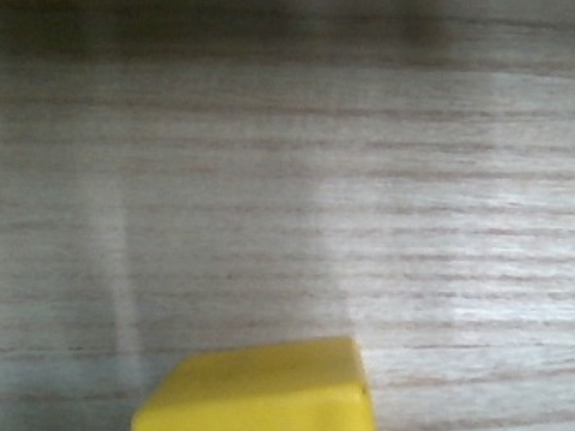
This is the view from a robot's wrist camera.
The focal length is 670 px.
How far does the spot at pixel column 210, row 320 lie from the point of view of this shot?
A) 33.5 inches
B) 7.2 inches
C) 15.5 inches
B)
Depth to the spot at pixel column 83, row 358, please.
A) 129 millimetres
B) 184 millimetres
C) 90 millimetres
B)
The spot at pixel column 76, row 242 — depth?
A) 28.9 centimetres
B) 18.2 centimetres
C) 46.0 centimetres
B)
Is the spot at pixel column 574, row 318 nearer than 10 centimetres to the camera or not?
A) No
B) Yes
A)
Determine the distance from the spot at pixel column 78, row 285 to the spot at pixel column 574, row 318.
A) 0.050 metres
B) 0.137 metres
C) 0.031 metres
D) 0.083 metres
B)
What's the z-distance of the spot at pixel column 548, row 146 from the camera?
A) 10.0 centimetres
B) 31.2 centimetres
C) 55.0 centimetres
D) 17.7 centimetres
D)
